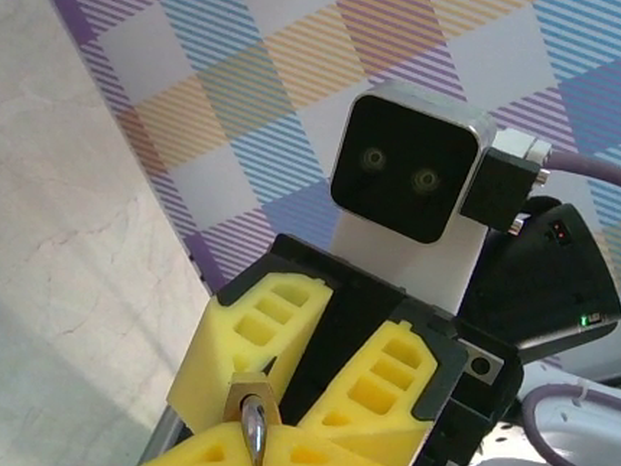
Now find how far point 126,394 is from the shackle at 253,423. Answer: 396 millimeters
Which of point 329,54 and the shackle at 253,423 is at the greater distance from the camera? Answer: point 329,54
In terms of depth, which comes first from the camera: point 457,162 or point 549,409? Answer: point 457,162
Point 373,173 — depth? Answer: 188 millimeters
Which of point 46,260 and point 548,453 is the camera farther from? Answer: point 46,260
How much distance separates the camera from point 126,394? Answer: 445 millimeters
